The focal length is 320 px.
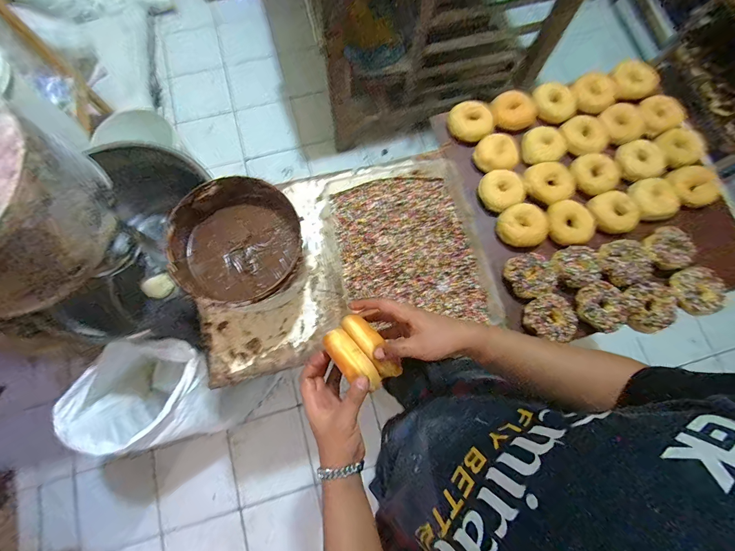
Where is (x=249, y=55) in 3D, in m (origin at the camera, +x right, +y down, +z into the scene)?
(-0.732, -1.371, 2.019)

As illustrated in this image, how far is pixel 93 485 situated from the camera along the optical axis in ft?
4.340

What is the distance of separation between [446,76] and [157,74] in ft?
5.428

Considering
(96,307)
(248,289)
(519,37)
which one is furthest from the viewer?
(519,37)

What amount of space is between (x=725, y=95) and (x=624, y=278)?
163.6cm

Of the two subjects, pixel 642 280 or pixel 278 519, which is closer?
pixel 642 280

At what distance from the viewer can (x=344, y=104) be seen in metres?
1.539

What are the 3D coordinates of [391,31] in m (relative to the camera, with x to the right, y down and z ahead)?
(0.095, -0.967, 1.288)

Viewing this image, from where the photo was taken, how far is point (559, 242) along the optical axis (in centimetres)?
69.1

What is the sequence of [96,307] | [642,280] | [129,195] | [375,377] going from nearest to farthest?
[375,377], [642,280], [96,307], [129,195]

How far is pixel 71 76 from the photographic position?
1.395 metres

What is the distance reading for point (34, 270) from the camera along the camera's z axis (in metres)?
0.614

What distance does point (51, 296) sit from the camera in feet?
2.211

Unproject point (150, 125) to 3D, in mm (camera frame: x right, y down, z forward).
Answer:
(-878, -606, 1312)

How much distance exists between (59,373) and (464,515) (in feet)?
5.541

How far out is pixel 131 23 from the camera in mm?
1865

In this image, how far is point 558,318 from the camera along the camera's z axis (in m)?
0.637

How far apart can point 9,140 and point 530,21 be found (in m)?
1.798

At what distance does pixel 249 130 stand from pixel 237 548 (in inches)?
75.37

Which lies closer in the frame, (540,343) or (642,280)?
(540,343)

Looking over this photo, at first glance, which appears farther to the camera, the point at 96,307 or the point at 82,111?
the point at 82,111

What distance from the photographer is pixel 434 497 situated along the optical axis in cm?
31.6

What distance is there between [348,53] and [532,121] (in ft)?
3.121
